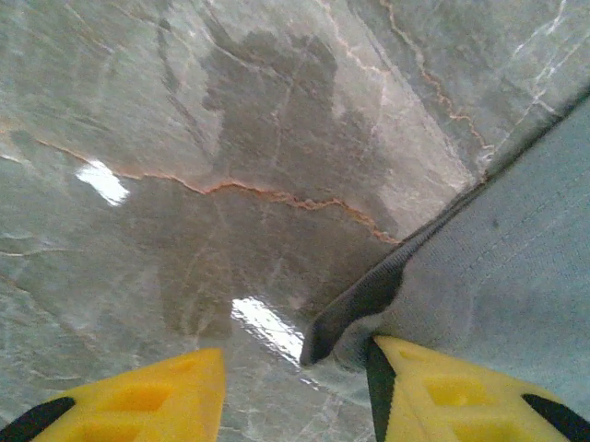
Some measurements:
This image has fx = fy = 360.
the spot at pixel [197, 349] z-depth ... 10 cm
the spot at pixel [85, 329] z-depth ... 10 cm
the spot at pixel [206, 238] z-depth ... 9 cm
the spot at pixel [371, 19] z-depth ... 8 cm
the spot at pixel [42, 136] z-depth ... 8 cm
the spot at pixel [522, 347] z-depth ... 11 cm
